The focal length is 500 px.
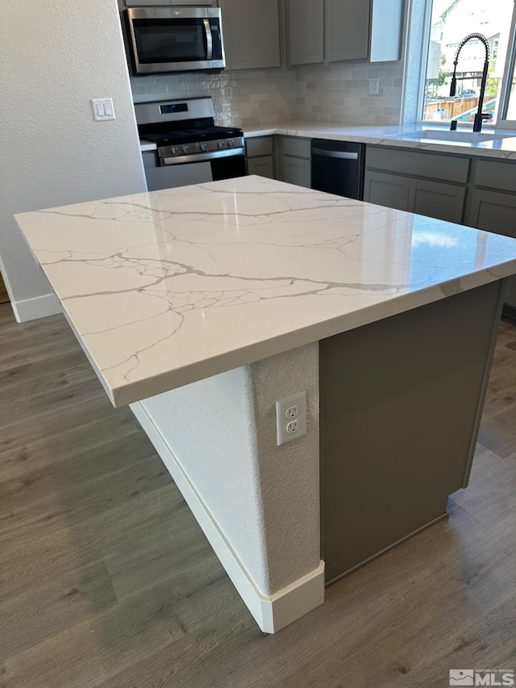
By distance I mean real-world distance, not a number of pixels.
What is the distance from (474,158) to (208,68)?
7.15ft

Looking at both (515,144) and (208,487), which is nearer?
(208,487)

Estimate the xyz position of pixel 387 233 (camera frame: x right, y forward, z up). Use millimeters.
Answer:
(356, 1381, 304)

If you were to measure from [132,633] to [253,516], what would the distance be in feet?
1.71

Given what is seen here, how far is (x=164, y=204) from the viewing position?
1911 mm

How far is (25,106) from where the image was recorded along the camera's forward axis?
2.79 m

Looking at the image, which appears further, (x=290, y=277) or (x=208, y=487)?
(x=208, y=487)

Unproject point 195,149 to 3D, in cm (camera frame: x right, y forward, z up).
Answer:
(-45, 361, 140)

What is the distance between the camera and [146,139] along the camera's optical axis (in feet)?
12.0

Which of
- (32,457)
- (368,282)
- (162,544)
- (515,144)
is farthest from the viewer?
(515,144)

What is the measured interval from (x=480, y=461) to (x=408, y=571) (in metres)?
0.59

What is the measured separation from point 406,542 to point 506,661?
0.40 meters

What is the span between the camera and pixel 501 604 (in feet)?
4.44

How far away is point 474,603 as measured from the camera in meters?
1.36

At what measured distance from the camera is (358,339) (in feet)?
3.66

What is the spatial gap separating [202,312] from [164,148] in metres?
2.91

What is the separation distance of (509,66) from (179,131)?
7.68 ft

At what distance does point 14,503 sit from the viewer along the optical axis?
1.82 meters

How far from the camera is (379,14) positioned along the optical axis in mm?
3326

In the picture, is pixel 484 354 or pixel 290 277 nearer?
pixel 290 277

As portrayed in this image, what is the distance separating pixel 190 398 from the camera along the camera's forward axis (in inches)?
55.2

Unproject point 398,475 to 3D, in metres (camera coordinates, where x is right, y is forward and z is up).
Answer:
(0.39, 1.40, -0.37)

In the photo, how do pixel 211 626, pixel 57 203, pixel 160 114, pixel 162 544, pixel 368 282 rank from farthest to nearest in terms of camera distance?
pixel 160 114, pixel 57 203, pixel 162 544, pixel 211 626, pixel 368 282
